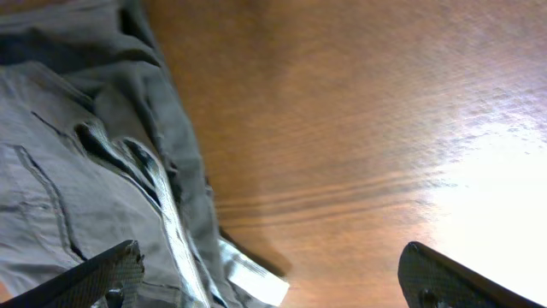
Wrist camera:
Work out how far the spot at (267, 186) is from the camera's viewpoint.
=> Approx. 0.204 meters
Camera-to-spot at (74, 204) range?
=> Approx. 0.213 meters
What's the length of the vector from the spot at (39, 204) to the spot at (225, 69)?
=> Approx. 0.183 meters
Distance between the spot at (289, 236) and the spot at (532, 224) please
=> Approx. 0.157 meters
